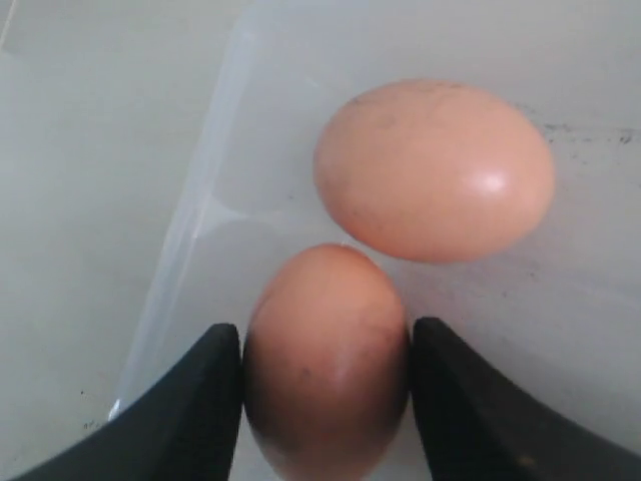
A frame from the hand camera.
I'd like the distance from the camera to pixel x=297, y=194.

17.6 cm

Which lies at a shorter distance from the camera: pixel x=443, y=38 or pixel x=615, y=418?

pixel x=615, y=418

Measure how far pixel x=443, y=38 and pixel x=386, y=258 are from each other.

7.0 cm

What's the camera's distance to pixel x=350, y=116?

11.1 cm

In this image, is pixel x=386, y=258 over 29 cm away from the camera? (yes/no)

no

What's the additional depth of pixel x=272, y=176 compared with pixel x=544, y=126?

6.3 cm

Please compute the straight-line distance between pixel x=272, y=176 and pixel x=297, y=194.

1.8 cm

